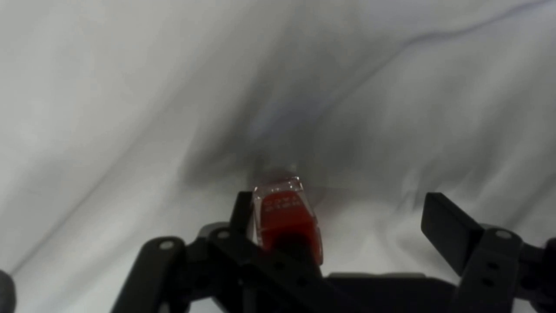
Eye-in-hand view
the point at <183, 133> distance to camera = 16.2 centimetres
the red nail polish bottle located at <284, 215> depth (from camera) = 13.2 centimetres
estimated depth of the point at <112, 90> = 15.6 centimetres
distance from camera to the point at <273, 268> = 8.9 centimetres
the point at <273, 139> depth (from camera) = 16.3 centimetres
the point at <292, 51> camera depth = 14.8 centimetres
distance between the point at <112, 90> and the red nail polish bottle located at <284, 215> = 10.4 centimetres
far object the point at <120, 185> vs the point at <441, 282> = the point at <120, 185>
